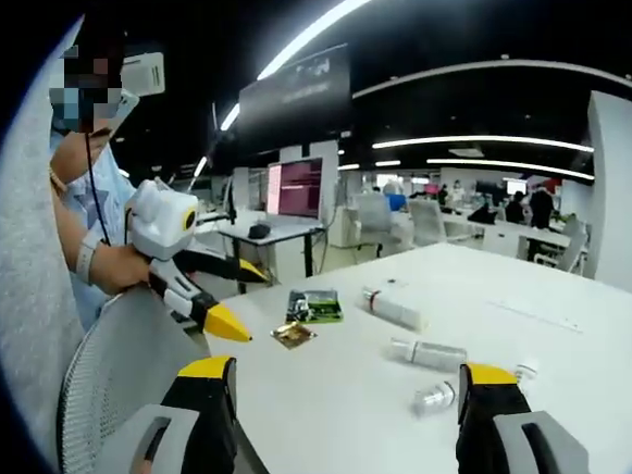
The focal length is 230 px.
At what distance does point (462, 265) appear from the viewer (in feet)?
2.353

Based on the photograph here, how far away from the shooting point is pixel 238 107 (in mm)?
917

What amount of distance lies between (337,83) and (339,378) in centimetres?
75.0

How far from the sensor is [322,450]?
0.158 metres

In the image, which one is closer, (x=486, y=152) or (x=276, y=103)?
(x=276, y=103)

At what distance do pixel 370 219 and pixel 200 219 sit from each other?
79.25 inches

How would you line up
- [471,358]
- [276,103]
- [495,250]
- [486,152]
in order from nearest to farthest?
[471,358] → [276,103] → [495,250] → [486,152]

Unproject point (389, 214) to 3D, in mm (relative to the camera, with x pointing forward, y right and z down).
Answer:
(2818, 935, -294)

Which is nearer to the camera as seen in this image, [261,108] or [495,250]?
[261,108]

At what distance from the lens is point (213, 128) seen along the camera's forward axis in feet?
4.857

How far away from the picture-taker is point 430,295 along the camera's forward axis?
0.512m

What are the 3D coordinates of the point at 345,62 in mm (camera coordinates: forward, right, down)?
(567, 73, -555)

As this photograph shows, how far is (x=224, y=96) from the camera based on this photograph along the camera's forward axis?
2696 millimetres

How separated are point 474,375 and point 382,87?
3540 mm

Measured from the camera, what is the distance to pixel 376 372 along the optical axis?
0.276m

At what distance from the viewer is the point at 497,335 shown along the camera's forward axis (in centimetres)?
30.3

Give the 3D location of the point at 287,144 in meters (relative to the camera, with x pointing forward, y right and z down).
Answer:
(0.776, -0.106, -0.334)

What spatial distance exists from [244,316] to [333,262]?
8.489ft

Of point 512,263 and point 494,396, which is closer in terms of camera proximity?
point 494,396

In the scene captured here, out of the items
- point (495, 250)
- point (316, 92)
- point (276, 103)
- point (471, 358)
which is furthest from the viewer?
point (495, 250)

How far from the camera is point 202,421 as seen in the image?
5.3 centimetres

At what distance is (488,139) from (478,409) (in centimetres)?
544.4

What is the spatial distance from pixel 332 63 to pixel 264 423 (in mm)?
879
